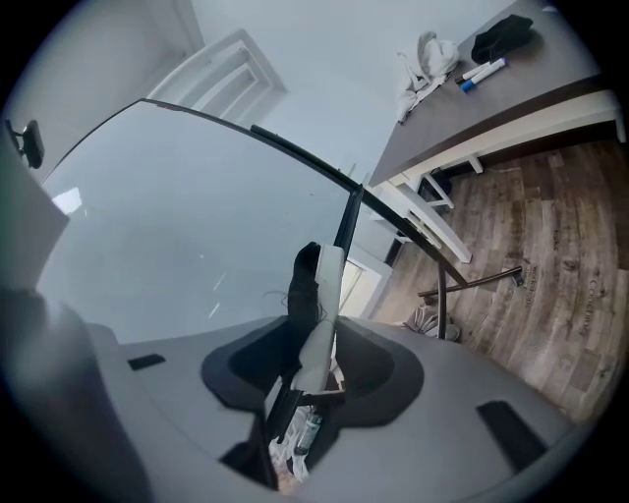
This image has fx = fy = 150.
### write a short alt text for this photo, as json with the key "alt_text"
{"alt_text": "fisheye view from a gripper facing a tilted whiteboard, with markers and cloths on a table beside it"}

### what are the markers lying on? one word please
table

### How far is the point at pixel (x=316, y=296) from me, looking through this camera, in inches?
Around 4.1in.

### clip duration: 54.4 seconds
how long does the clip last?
54.4 seconds

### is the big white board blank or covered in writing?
mostly blank

